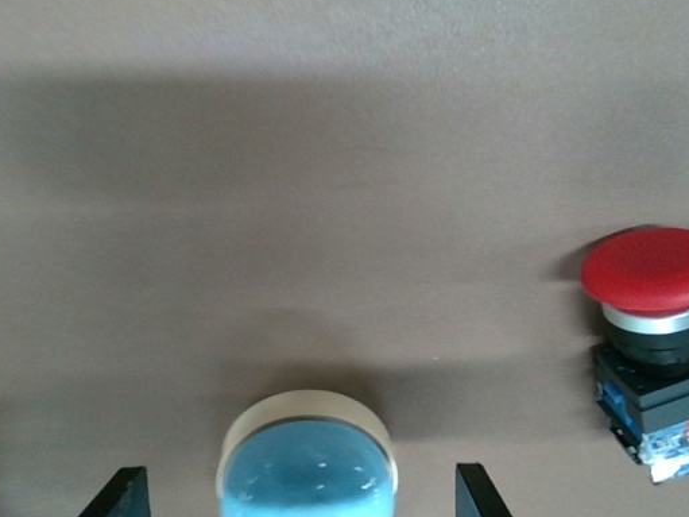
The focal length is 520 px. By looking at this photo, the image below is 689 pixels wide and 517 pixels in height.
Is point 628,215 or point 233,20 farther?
point 628,215

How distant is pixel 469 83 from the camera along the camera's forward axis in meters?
0.144

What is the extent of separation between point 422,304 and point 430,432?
0.052m

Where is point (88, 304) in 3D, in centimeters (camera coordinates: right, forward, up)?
(-7.9, 15.9, -1.4)

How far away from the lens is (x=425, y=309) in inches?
6.58

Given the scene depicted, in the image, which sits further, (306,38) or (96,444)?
(96,444)

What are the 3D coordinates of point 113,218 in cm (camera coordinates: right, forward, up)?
(-6.7, 15.0, 1.2)

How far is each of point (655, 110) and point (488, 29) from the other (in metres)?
0.054

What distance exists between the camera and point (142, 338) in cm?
16.4

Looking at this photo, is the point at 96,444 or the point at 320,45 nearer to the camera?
the point at 320,45

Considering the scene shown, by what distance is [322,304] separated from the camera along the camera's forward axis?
0.539ft

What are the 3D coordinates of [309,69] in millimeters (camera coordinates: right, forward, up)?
(-9, 140, 50)

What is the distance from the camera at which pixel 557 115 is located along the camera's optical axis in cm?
14.8

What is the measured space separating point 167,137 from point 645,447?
6.60 inches

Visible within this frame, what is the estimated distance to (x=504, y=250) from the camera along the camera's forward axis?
0.529ft

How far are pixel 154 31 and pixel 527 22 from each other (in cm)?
9.6

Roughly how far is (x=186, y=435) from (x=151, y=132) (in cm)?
10.3

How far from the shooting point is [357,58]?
0.140m

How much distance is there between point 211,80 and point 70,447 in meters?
0.134

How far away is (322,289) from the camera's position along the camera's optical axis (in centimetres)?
16.3

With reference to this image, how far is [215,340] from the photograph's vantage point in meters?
0.167
